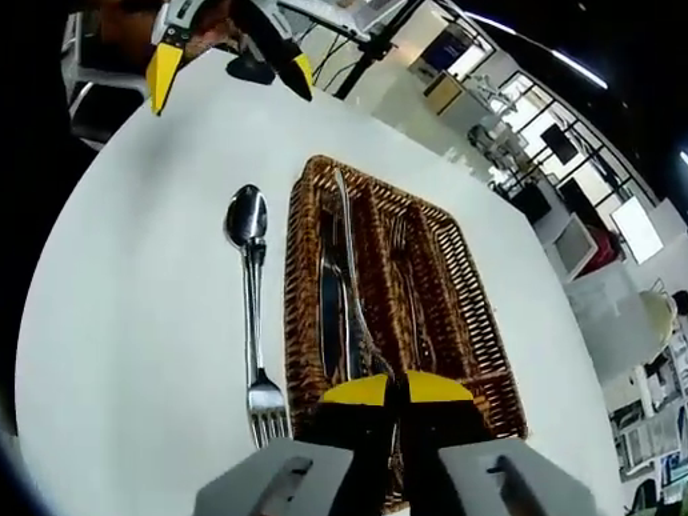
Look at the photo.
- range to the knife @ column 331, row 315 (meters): 0.266
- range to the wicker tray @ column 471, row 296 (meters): 0.364
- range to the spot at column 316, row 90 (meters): 0.556
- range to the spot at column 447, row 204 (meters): 0.562
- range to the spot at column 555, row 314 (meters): 0.604
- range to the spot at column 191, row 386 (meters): 0.172
